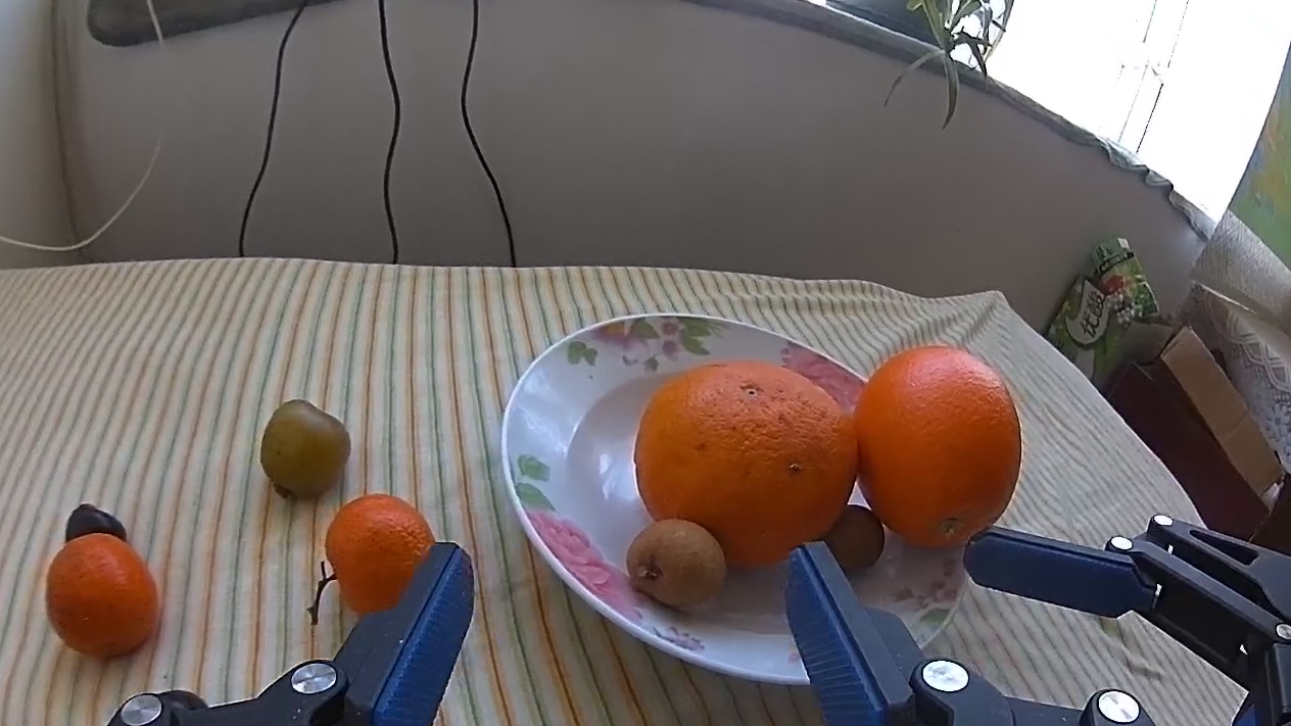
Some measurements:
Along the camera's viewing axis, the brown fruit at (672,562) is 16.7 centimeters out.
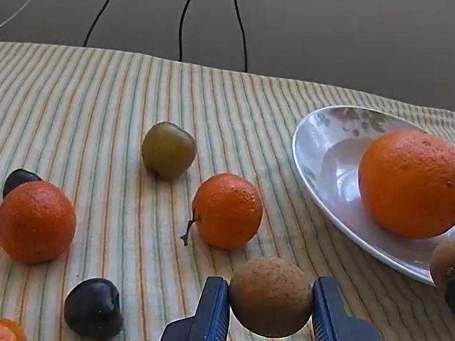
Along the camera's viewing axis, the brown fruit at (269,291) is 10.8 centimeters out.
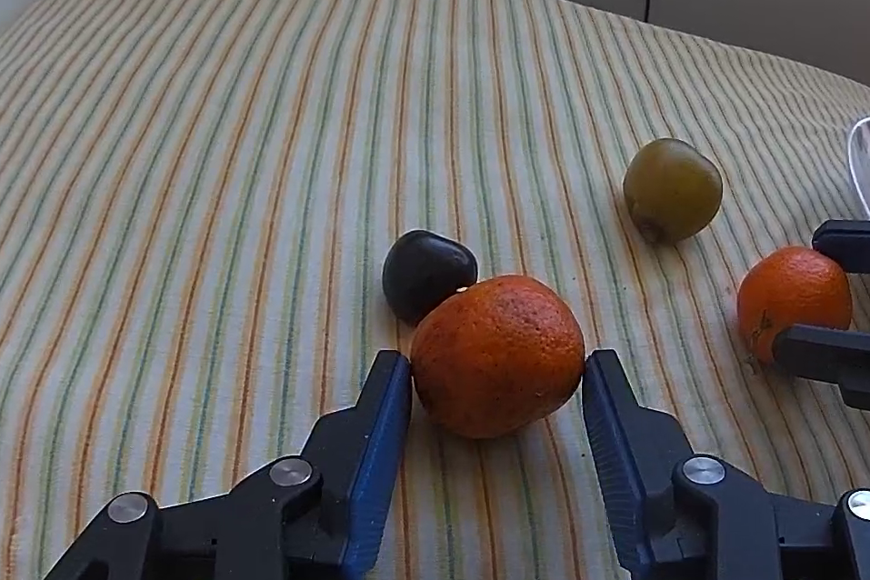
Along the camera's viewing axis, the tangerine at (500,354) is 10.7 centimeters out.
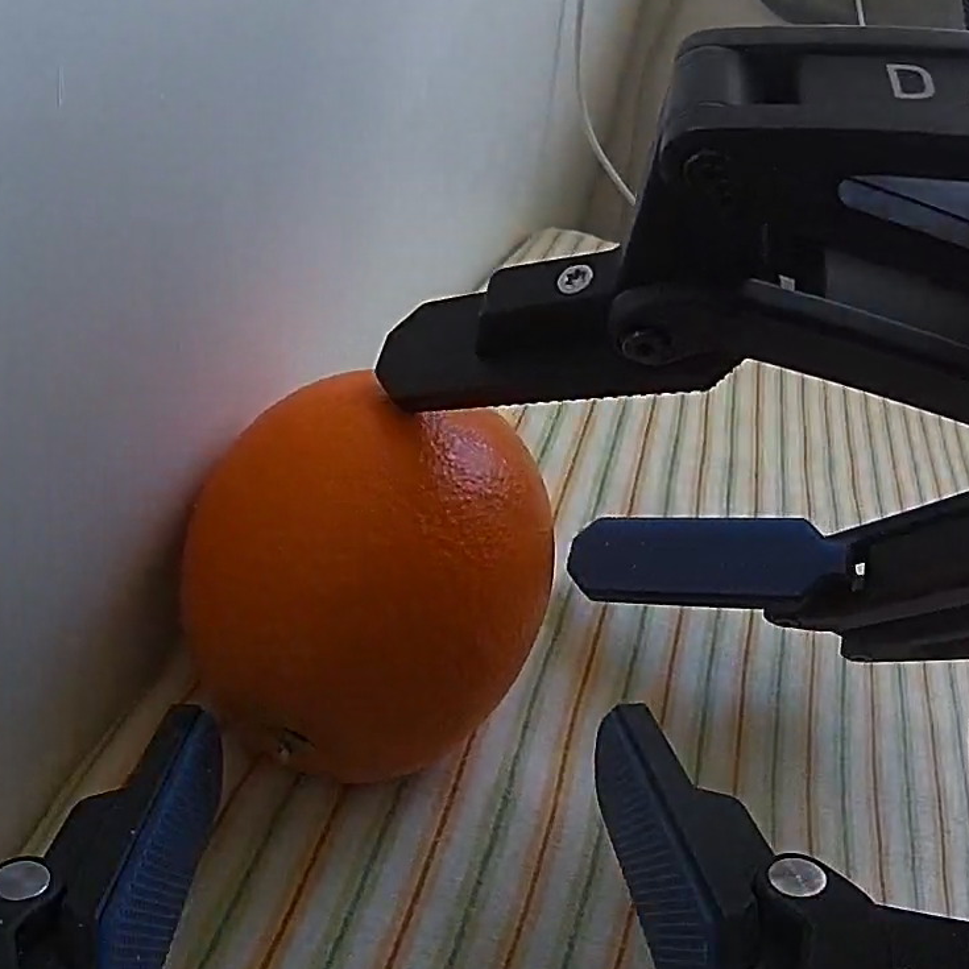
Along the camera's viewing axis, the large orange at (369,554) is 11.2 centimeters out.
